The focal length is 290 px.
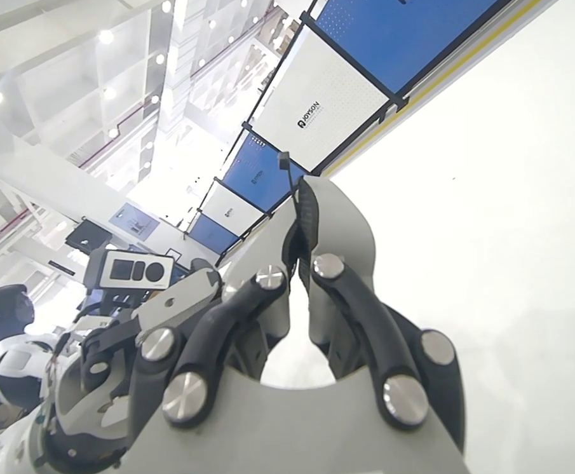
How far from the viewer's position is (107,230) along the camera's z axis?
11.862 feet

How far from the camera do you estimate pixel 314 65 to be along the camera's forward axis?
6.244ft

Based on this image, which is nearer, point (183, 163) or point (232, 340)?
point (232, 340)

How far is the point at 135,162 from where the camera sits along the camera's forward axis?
531.6cm

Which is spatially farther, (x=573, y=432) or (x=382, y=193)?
(x=382, y=193)

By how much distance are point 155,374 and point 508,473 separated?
162 mm

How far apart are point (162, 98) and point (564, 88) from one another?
5911 millimetres

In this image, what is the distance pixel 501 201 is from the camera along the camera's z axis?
0.20m

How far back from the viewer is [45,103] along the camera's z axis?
367.7 cm

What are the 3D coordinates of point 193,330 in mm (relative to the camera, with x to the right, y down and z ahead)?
(-25, 24, 85)

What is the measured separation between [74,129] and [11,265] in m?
2.16

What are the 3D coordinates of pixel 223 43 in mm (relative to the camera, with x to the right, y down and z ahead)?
(-1198, -3695, 5062)

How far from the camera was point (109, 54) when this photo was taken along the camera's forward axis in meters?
3.79

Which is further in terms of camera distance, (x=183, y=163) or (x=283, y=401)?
(x=183, y=163)

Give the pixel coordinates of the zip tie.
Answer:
(288, 175)

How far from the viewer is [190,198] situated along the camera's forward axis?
5082 mm

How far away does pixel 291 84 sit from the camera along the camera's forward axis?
208.6 cm
